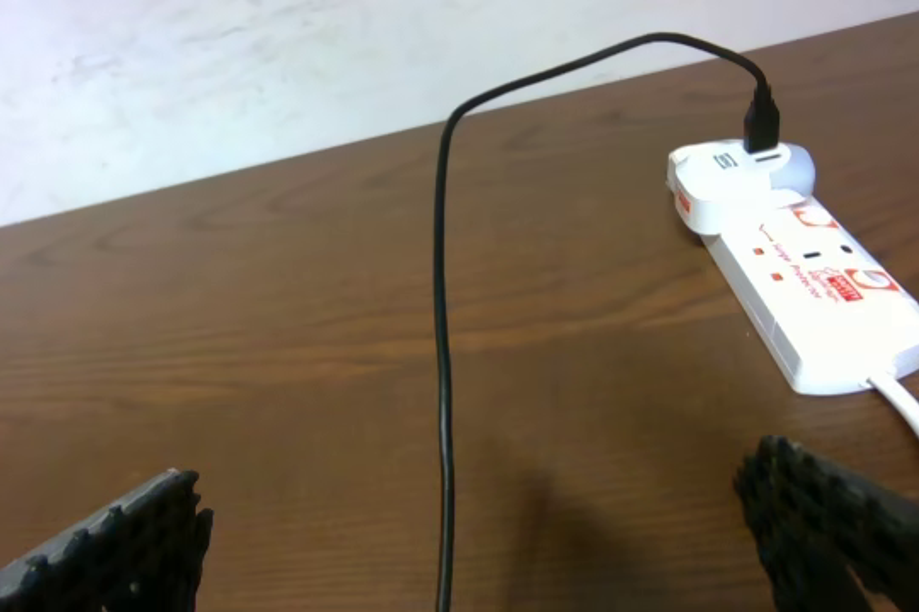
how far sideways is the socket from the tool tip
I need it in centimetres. 17.2 to the right
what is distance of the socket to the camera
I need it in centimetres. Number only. 27.5
